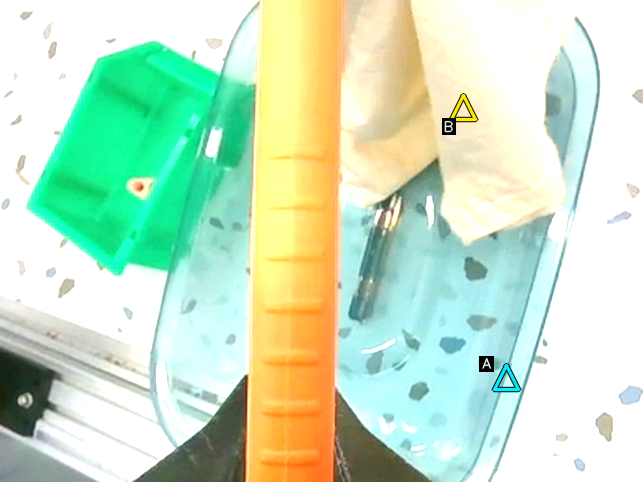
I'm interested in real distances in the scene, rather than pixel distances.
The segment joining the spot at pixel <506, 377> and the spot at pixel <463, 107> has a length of six inches.
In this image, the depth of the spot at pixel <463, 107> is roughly thirteen inches.
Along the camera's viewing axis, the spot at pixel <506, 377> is fifteen inches out.
